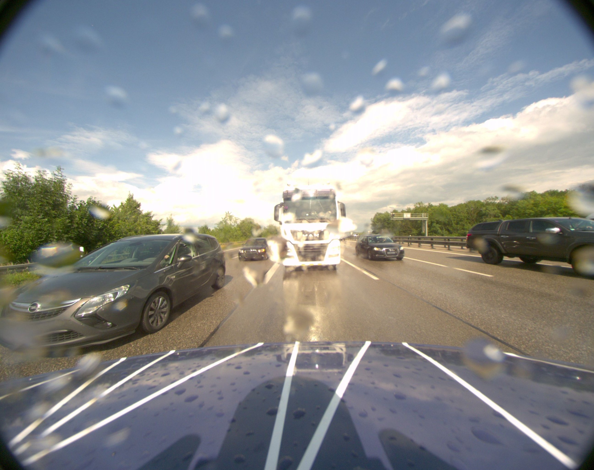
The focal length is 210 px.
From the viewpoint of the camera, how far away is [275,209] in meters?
8.62

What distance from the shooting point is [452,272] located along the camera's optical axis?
8.05 metres

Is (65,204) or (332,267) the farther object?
(65,204)

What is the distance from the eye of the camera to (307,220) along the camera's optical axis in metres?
10.7

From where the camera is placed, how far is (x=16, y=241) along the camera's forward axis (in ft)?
32.8

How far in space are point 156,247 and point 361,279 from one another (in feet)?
19.9

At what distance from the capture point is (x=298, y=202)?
339 inches

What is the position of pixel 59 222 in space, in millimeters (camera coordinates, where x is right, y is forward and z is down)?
(-13189, 11542, -823)

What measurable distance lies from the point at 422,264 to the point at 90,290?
11.4 metres

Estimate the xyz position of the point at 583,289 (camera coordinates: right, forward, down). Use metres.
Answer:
(7.29, 5.32, 1.33)

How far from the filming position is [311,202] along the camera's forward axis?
8766 mm

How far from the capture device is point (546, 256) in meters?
6.80

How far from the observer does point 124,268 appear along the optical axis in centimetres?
392

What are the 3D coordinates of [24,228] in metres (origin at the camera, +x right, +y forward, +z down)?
(-13.93, 10.60, -0.47)

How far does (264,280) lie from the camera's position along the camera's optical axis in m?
7.73

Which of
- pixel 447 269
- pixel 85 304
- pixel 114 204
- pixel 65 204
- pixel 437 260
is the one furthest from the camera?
pixel 114 204

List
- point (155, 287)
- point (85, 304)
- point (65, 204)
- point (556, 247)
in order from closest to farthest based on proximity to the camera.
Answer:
point (85, 304), point (155, 287), point (556, 247), point (65, 204)

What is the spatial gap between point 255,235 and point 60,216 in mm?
55371

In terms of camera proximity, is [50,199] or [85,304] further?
[50,199]

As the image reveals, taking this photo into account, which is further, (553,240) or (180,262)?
(553,240)

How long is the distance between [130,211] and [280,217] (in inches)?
766

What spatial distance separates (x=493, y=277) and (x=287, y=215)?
309 inches

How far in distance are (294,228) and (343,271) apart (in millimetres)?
2788
